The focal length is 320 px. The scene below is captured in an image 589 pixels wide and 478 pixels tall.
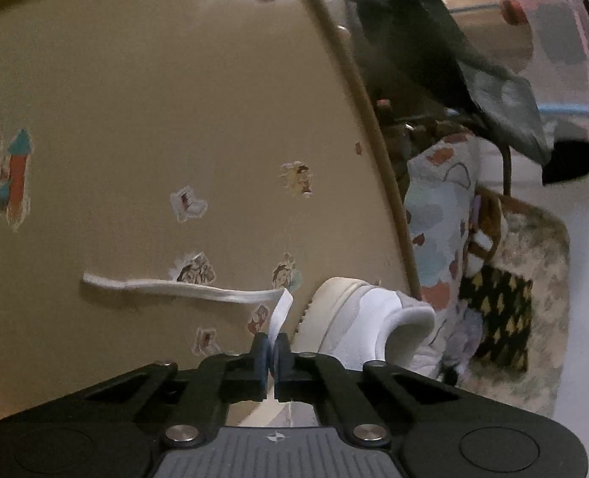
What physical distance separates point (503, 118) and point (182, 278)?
96.2 cm

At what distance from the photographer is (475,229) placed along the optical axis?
1.04 m

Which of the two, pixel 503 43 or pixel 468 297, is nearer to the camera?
pixel 468 297

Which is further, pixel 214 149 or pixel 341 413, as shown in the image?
pixel 214 149

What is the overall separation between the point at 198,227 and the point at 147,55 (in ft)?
0.32

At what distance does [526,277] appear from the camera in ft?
3.62

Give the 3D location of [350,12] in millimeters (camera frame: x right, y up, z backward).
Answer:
(265, 1020, -1145)

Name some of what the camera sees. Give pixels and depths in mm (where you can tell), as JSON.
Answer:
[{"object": "patterned cloth", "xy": [438, 225], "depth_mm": 900}, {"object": "lace", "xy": [180, 287]}]

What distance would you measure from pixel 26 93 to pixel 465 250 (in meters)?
1.17

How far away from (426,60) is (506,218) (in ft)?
3.17

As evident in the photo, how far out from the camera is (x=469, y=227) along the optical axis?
1037 millimetres

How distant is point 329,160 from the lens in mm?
252

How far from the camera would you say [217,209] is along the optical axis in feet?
0.56

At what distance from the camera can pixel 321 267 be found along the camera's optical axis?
24.4 centimetres

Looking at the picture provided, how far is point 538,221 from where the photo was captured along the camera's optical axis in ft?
3.95

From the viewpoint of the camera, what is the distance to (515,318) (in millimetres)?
973

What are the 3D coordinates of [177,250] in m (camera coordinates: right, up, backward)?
(-0.058, -0.005, -0.150)

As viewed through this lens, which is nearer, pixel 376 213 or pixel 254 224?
pixel 254 224
